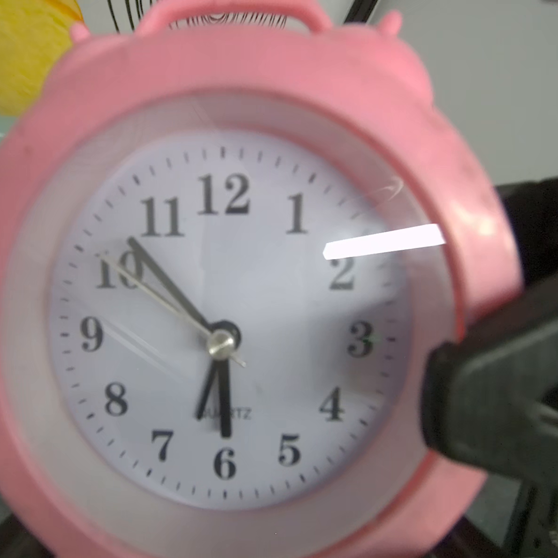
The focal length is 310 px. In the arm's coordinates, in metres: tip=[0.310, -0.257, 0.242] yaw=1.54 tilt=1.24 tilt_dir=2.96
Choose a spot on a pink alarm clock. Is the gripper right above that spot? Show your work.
Pink alarm clock: pixel (236, 233)
Where the gripper would land: (238, 462)
Error right in the picture ≈ -0.023 m
Error up in the picture ≈ 0.026 m
Picture right, in the arm's axes = (cos(yaw), sin(yaw)) = (cos(1.54), sin(1.54)) = (0.031, 1.000)
Picture up, in the arm's axes = (-sin(yaw), cos(yaw)) = (-1.000, 0.031)
Move = error right × picture right + error up × picture up = -0.023 × (0.031, 1.000) + 0.026 × (-1.000, 0.031) = (-0.027, -0.022) m
Goal = tip + move = (0.310, -0.257) + (-0.027, -0.022) = (0.283, -0.279) m
Length of the move = √((-0.027)² + (-0.022)²) = 0.035 m
Lined up (within 0.02 m)? 0.035 ≥ 0.02, so no
